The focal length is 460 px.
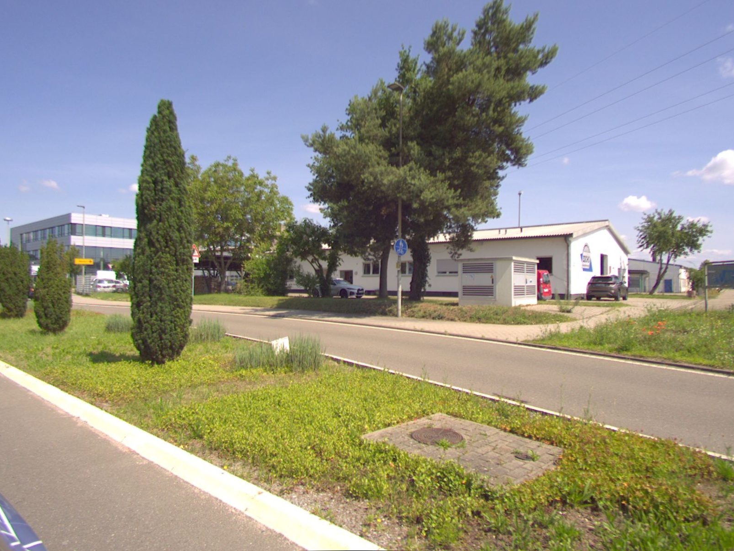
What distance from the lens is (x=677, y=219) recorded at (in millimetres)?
39488

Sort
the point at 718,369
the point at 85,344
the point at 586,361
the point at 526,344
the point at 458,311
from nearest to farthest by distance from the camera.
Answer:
the point at 718,369, the point at 586,361, the point at 526,344, the point at 85,344, the point at 458,311

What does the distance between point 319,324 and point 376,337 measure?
4.00 metres

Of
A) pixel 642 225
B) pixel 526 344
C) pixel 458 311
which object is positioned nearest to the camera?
pixel 526 344

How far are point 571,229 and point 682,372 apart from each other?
2736 centimetres

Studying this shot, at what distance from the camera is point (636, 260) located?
75.7 meters

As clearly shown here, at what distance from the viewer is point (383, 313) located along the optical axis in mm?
17455

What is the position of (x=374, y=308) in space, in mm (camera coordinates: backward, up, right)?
(-18024, -1268, 270)

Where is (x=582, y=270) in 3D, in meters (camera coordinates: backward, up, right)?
(-31.80, 0.37, 14.84)

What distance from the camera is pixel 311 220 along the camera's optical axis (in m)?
30.2

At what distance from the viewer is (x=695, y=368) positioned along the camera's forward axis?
7.38 metres

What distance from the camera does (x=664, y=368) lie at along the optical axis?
24.4 ft

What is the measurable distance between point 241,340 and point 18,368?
15.0 ft

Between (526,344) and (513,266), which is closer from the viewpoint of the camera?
(526,344)

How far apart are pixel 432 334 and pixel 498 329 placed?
1862 mm

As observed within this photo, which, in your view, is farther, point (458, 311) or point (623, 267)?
point (623, 267)

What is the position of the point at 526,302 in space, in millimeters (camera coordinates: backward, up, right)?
(-16961, -984, 5875)

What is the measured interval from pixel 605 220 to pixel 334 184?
92.9 feet

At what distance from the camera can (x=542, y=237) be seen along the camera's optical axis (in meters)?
30.3

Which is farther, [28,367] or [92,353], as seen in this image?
[92,353]

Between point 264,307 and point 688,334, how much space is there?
1847 centimetres

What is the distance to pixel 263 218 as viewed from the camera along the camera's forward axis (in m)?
38.7

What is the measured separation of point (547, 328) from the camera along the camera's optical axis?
12.5 metres
